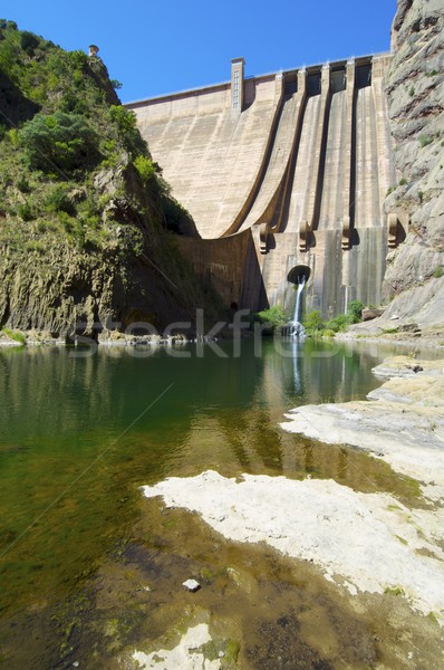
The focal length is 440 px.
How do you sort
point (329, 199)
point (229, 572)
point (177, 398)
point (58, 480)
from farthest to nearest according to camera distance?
point (329, 199) → point (177, 398) → point (58, 480) → point (229, 572)

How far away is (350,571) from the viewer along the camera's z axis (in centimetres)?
371

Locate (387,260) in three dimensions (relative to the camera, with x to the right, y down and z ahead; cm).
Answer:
(1490, -667, 3966)

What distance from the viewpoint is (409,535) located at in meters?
4.25

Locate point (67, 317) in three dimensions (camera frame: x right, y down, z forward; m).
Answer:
(-9.32, -1.04, 26.58)

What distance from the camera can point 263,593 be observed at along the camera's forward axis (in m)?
3.52

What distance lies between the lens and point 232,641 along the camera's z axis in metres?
3.01

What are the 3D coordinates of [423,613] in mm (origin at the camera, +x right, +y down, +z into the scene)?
(1465, 2025, 3207)

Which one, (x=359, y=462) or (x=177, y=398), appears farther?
(x=177, y=398)

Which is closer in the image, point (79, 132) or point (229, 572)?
point (229, 572)

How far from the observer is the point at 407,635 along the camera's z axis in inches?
119

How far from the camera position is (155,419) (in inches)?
384

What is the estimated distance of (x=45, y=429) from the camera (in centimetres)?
868

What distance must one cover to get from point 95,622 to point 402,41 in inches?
2508

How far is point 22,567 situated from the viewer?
386 centimetres

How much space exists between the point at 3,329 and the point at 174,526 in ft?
81.1

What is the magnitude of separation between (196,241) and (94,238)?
11.6 metres

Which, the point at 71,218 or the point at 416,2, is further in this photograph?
the point at 416,2

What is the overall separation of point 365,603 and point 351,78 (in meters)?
61.5

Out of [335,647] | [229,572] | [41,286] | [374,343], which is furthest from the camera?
[374,343]

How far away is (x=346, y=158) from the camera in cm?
4866

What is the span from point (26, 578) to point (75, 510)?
127 centimetres

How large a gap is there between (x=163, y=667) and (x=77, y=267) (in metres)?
26.4
